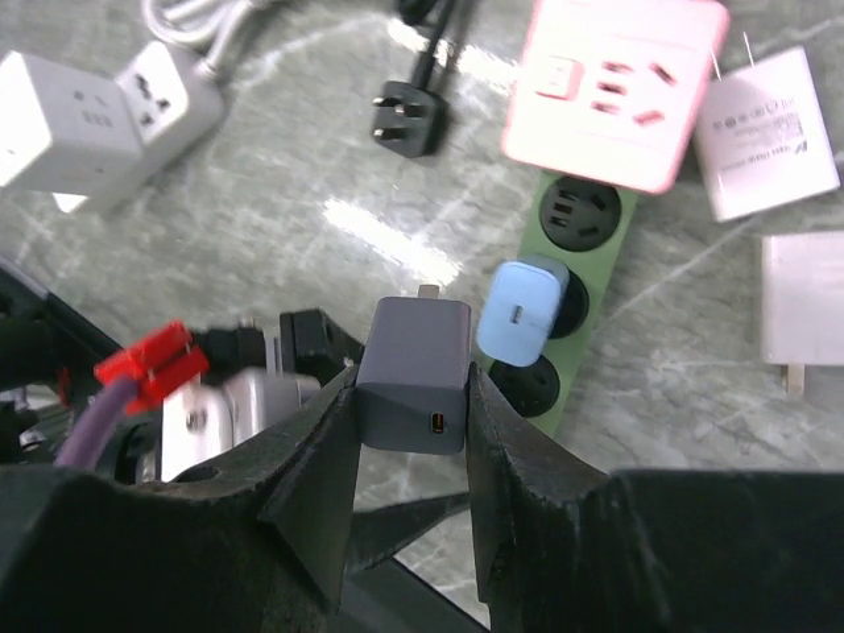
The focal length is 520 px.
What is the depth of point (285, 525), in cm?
7.4
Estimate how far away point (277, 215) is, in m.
0.35
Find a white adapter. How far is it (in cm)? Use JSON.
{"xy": [766, 157], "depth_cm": 21.1}
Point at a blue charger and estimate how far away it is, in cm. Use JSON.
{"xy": [529, 286], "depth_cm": 21.2}
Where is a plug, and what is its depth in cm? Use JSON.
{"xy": [412, 405], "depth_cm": 12.8}
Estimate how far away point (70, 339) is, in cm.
44.7
